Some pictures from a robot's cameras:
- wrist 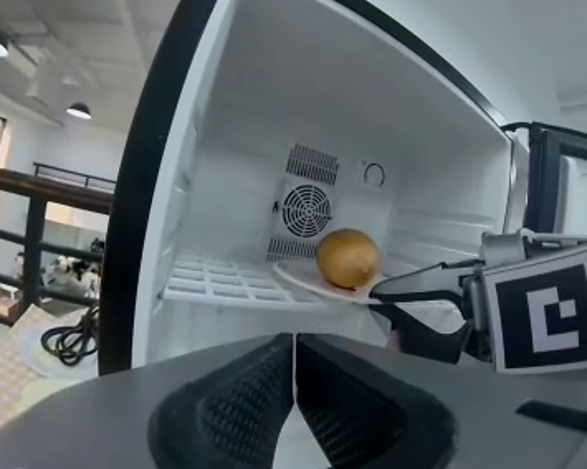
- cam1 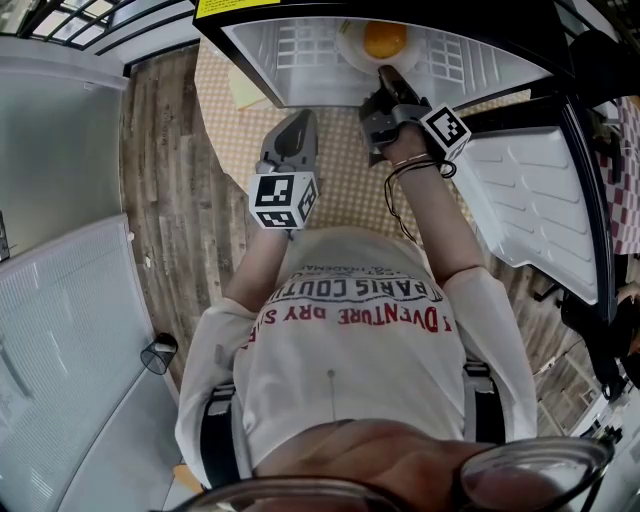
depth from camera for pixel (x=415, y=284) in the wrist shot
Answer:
8.0 in from the camera.
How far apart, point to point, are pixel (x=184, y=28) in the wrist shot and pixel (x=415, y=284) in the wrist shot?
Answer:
Around 10.0 in.
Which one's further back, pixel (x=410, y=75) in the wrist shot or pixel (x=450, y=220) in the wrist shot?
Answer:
Pixel (x=450, y=220) in the wrist shot, it's more distant.
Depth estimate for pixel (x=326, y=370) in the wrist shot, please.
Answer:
The depth is 3.6 in.
